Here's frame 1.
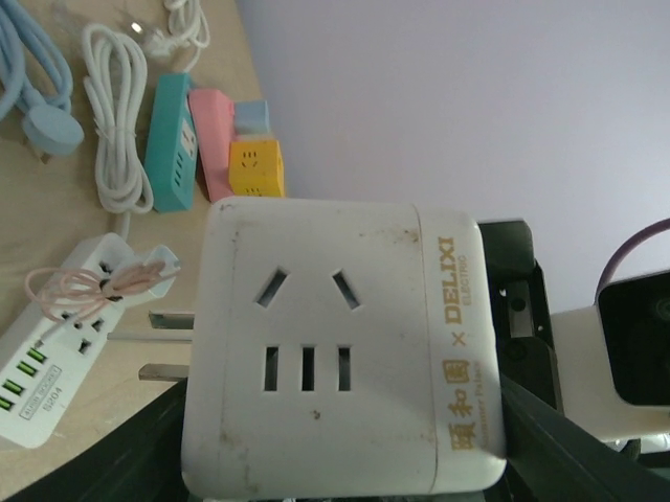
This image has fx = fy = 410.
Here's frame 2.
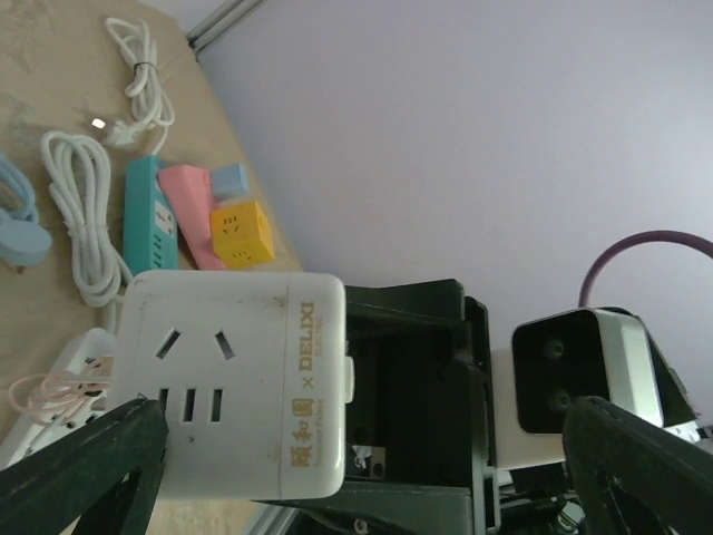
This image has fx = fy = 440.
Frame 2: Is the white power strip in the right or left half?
Left
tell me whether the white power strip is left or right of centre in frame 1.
Left
